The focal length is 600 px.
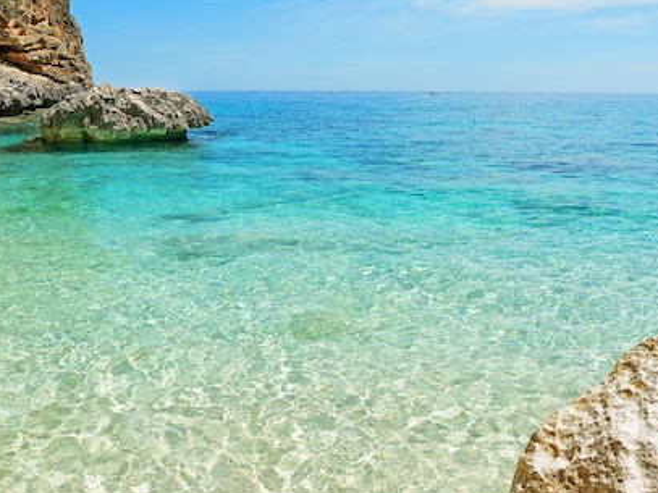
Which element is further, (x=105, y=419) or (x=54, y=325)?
(x=54, y=325)

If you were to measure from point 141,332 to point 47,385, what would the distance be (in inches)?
49.9

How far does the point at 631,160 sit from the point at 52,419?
21266mm

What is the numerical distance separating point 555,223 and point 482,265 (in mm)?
3535

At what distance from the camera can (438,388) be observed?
5094 millimetres

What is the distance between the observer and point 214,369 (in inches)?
215

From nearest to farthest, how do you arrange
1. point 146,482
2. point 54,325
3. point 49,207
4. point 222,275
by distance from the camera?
point 146,482, point 54,325, point 222,275, point 49,207

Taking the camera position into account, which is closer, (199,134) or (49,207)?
(49,207)

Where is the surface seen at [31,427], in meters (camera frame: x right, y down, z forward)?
(-2.23, 1.36, 4.50)

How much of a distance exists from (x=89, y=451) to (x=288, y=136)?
29.6 meters

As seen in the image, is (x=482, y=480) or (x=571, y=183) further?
(x=571, y=183)

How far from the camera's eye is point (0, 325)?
6352 mm

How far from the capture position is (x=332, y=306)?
700 centimetres

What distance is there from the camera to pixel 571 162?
20946 mm

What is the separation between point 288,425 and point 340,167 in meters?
16.2

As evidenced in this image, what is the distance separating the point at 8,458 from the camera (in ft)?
13.5

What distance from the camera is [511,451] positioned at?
4.24 metres

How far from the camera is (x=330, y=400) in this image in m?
4.92

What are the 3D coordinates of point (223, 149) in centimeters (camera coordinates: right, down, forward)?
(-432, -398, 2508)

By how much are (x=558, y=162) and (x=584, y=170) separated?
6.97 feet

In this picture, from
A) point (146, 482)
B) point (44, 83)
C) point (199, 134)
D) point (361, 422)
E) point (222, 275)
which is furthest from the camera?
point (44, 83)

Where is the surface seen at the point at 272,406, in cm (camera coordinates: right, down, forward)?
(-46, 129, 483)

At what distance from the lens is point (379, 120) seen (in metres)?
50.0
